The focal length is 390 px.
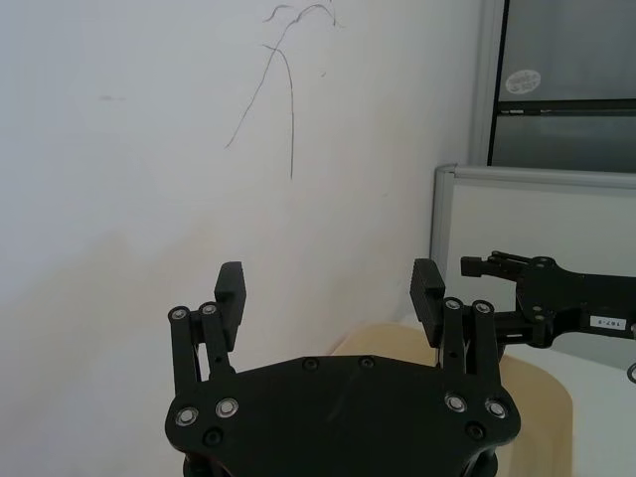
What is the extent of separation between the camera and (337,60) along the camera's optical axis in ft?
1.18

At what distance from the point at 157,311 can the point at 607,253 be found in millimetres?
736

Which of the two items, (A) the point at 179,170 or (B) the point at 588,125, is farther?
(B) the point at 588,125

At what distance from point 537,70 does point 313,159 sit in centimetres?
95.1

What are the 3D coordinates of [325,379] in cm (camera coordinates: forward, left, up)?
(12.2, -0.3, -4.4)

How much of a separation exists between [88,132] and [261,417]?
0.513ft

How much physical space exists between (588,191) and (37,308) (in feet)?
2.51

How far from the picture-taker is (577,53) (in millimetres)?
967

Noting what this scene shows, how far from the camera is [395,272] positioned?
649mm

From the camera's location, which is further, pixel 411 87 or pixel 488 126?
pixel 488 126

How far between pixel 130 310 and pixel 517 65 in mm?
1145

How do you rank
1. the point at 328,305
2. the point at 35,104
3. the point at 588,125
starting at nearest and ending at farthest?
the point at 35,104
the point at 328,305
the point at 588,125

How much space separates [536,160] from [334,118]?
36.38 inches

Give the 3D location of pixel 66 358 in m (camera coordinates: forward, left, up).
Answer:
(0.208, 0.135, -0.064)

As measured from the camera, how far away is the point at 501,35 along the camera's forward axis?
0.97 metres

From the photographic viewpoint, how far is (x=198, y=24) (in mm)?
222

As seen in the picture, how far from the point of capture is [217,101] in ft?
0.81

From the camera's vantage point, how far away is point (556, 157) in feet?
3.46

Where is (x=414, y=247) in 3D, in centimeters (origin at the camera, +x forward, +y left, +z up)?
(72.0, -18.0, -1.5)

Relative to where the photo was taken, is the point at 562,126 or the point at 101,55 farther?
the point at 562,126

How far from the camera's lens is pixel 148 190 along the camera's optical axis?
0.22 m

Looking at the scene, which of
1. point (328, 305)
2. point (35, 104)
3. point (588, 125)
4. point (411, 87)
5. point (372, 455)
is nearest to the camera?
point (372, 455)

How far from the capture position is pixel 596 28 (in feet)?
3.07
